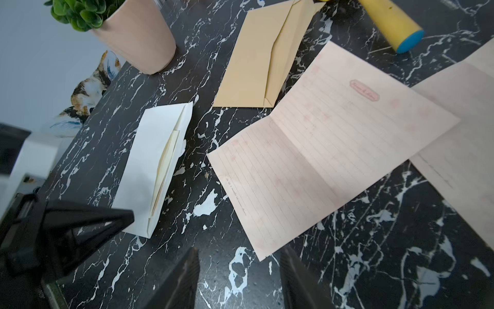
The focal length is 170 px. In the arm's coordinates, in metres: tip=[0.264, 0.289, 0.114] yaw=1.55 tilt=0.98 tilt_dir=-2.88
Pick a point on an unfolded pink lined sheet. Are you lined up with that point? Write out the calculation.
Unfolded pink lined sheet: pixel (334, 150)
Spot straight below the gripper: (277, 252)
Error right in the image ~ 0.072 m
Error up in the image ~ 0.094 m
Image right, in the arm's axes = (cos(yaw), sin(yaw)) = (cos(1.55), sin(1.55)) = (0.021, 1.000)
Image up, in the arm's axes = (-sin(yaw), cos(yaw)) = (-1.000, 0.021)
Move = error right * image right + error up * image up = 0.072 * (0.021, 1.000) + 0.094 * (-1.000, 0.021) = (-0.092, 0.074) m
Goal = tip + move = (0.264, 0.289) + (-0.092, 0.074) = (0.172, 0.363) m
Distance to move = sqrt((-0.092)**2 + 0.074**2) = 0.118 m
Lined up (within 0.02 m)? 0.118 >= 0.02, so no
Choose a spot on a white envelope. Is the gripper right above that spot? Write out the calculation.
White envelope: pixel (150, 155)
Spot straight below the gripper: (277, 252)
Error right in the image ~ -0.209 m
Error up in the image ~ 0.137 m
Image right, in the arm's axes = (cos(yaw), sin(yaw)) = (cos(1.55), sin(1.55)) = (0.021, 1.000)
Image up, in the arm's axes = (-sin(yaw), cos(yaw)) = (-1.000, 0.021)
Move = error right * image right + error up * image up = -0.209 * (0.021, 1.000) + 0.137 * (-1.000, 0.021) = (-0.141, -0.206) m
Goal = tip + move = (0.264, 0.289) + (-0.141, -0.206) = (0.123, 0.083) m
Distance to move = sqrt((-0.141)**2 + (-0.206)**2) = 0.250 m
Lined up (within 0.02 m)? 0.250 >= 0.02, so no
